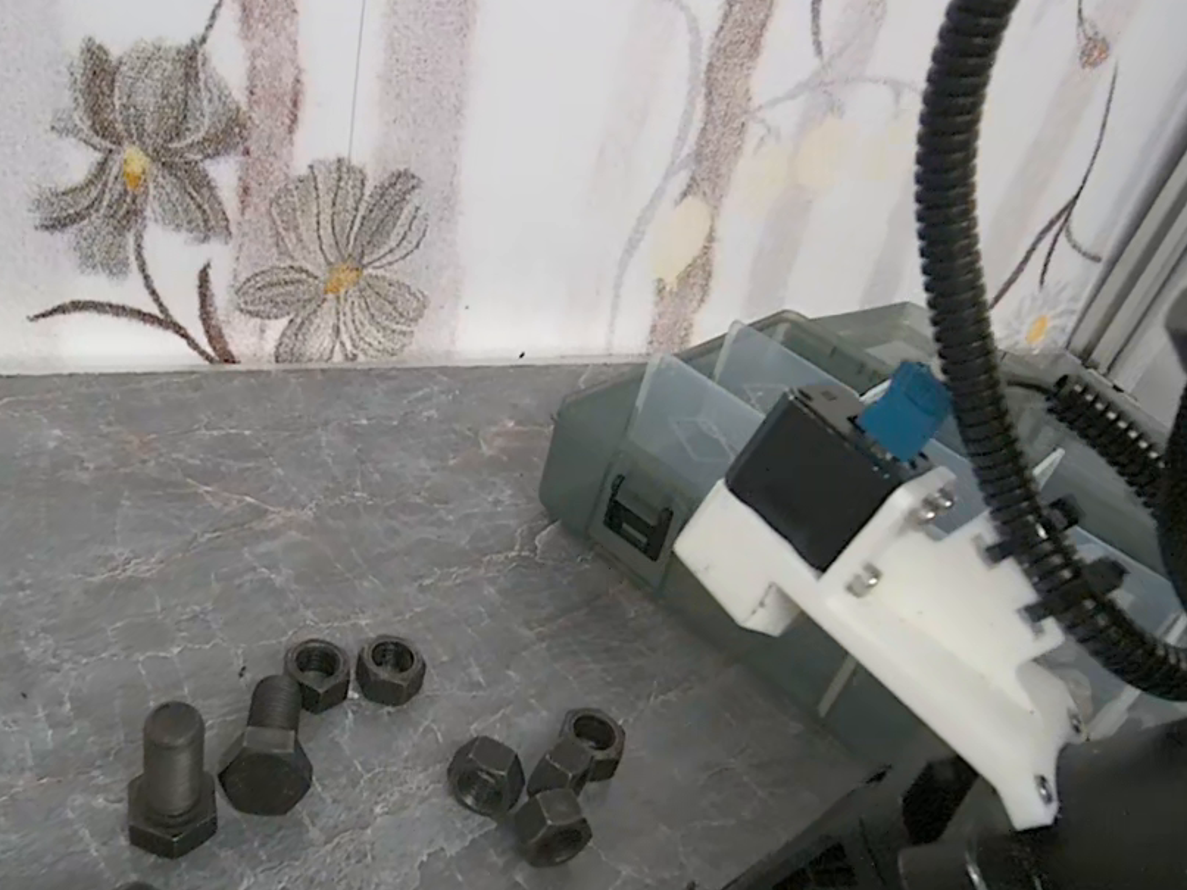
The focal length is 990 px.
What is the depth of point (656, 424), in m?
0.447
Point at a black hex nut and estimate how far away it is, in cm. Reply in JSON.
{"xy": [315, 662], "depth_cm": 33.2}
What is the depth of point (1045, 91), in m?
0.619
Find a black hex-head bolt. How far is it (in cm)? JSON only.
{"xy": [265, 773], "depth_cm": 28.2}
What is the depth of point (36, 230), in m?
0.441
